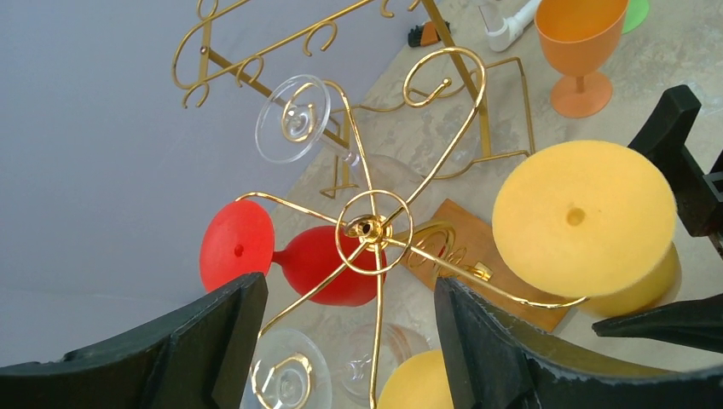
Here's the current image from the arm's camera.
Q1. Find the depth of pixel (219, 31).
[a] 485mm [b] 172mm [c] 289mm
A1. [a] 485mm

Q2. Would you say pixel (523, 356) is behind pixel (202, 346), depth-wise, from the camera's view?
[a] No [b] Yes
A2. [a] No

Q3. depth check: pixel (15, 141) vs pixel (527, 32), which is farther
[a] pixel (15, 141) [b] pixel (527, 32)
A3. [b] pixel (527, 32)

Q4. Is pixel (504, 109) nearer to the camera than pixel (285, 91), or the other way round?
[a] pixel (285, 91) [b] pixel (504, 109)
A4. [a] pixel (285, 91)

